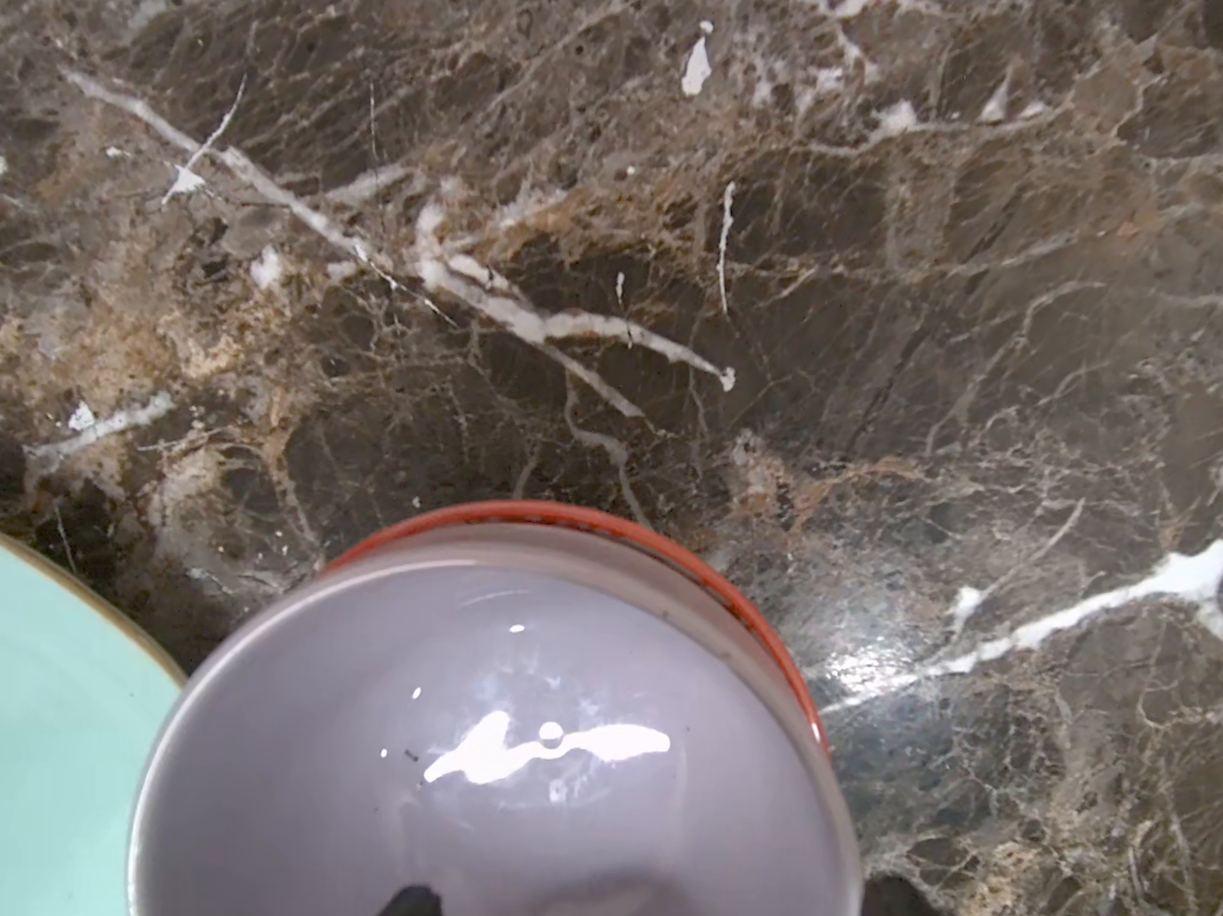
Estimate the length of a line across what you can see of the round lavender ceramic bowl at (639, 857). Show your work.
Physical span ~ 10.8 cm
Opposite edges: (132, 827), (851, 827)
Span in the image = 851 - 132 = 719 px
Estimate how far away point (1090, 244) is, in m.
0.17
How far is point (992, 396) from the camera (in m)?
0.17
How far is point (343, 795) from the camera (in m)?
0.14
